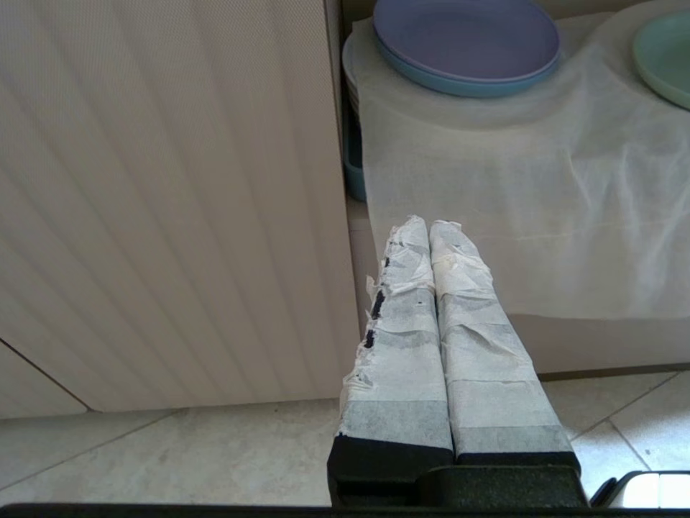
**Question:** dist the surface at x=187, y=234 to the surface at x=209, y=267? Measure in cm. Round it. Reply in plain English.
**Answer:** Just about 5 centimetres.

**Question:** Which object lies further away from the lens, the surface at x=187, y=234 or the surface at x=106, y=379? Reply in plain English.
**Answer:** It's the surface at x=106, y=379.

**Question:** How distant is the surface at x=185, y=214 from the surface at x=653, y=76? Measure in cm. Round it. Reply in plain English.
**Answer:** About 46 centimetres.

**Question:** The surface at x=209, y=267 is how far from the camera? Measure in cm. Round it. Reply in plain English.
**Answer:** Approximately 46 centimetres.

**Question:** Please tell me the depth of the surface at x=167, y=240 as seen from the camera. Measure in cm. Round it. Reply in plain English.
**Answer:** About 43 centimetres from the camera.

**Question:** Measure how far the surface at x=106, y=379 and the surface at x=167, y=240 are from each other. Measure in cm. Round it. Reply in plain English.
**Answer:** Roughly 31 centimetres.

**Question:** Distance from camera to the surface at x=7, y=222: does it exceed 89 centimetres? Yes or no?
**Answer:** no

